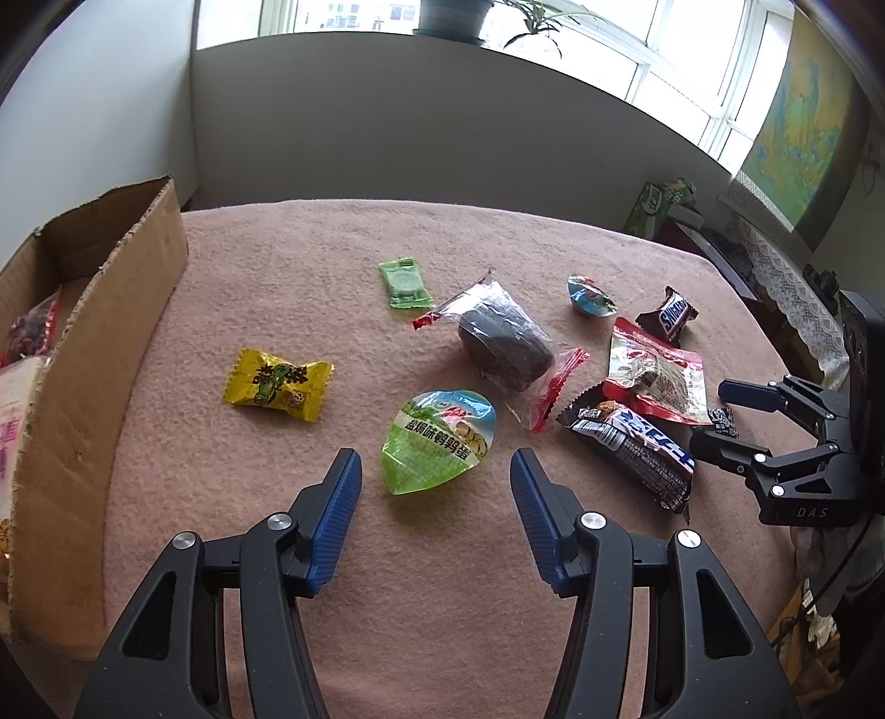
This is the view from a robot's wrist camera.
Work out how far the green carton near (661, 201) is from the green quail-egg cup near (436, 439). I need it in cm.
94.6
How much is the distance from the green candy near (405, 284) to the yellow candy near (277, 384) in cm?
9.6
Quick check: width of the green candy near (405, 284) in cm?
2.3
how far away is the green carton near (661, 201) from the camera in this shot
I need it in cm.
68.4
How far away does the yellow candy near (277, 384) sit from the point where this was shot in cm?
13.4
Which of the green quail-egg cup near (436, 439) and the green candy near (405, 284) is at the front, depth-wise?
green quail-egg cup
